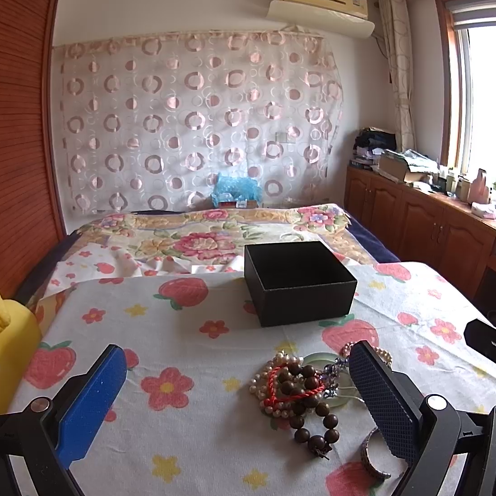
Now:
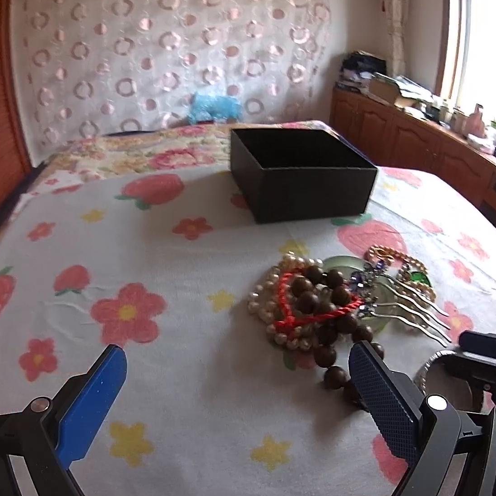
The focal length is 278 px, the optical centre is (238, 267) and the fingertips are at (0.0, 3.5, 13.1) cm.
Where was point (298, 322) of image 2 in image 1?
[279, 400]
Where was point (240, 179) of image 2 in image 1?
[251, 288]
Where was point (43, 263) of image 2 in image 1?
[98, 342]
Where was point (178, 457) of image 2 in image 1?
[197, 477]
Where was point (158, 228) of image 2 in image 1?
[188, 327]
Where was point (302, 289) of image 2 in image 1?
[285, 379]
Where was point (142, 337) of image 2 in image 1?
[177, 404]
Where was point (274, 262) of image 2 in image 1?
[270, 358]
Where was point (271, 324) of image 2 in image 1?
[262, 401]
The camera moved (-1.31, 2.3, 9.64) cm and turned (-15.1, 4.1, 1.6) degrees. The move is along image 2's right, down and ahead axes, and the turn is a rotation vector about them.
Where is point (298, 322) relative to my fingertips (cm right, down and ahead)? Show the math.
In image 1: (279, 400)
Lens distortion: large, but it mostly cancels out here
With the camera's turn undone = (279, 400) rotated by (15.1, -4.1, -1.6) degrees = (259, 317)
Parallax in x = 259 − 298 = -39 px
Pixels from centre = 259 − 238 = 21 px
Depth = (focal length × move right − pixels from centre × move ahead) / parallax = (278 × (-1.31) − 21 × 9.64) / (-39) = (-364.18 − 202.44) / (-39) = -566.62 / (-39) = 14.5 cm
Right of the camera = (x − centre x) × depth / focal length = (298 − 238) × 14.5 / 278 = 3.1 cm
Down from the camera = (y − centre y) × depth / focal length = (322 − 267) × 14.5 / 278 = 2.9 cm
Offset = (right, down, depth) − fingertips = (3.1, 2.9, 14.5) − (0.0, 3.5, 13.1) = (3.1, -0.6, 1.4) cm
Between the fingers? maybe
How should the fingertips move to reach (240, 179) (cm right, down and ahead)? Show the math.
In image 1: (251, 288)
Lens distortion: too large to triangulate
Depth ≈ 29.3 cm
Right of the camera ≈ 0.2 cm
Down from the camera ≈ -9.5 cm
Offset = (right, down, depth) − fingertips = (0.2, -9.5, 29.3) − (0.0, 3.5, 13.1) = (0.2, -13.0, 16.2) cm
Between the fingers? no
